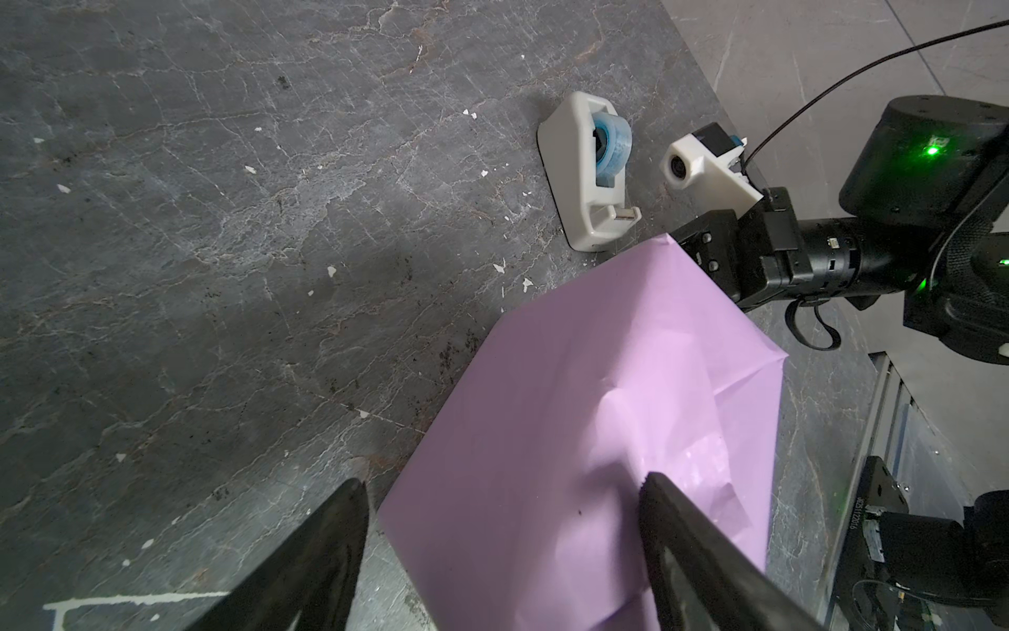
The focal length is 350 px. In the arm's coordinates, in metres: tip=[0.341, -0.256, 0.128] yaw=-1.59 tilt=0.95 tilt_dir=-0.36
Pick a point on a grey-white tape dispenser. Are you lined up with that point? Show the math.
Grey-white tape dispenser: at (586, 185)
Going straight down, the gripper lands at: (500, 503)
Error right in the picture ≈ 0.114 m
Error up in the picture ≈ 0.199 m
Picture right, in the arm's axes = (cos(yaw), sin(yaw)) = (cos(-1.59), sin(-1.59)) = (-0.019, -1.000)
Picture up, in the arm's axes = (-sin(yaw), cos(yaw)) = (1.000, -0.019)
Move = error right · picture right + error up · picture up = 0.114 · (-0.019, -1.000) + 0.199 · (1.000, -0.019) = (0.197, -0.118) m
Goal = tip + move = (0.341, -0.256) + (0.197, -0.118) = (0.538, -0.374) m
Length of the move = √(0.197² + (-0.118)²) = 0.230 m
Lined up (within 0.02 m)? 0.230 ≥ 0.02, so no
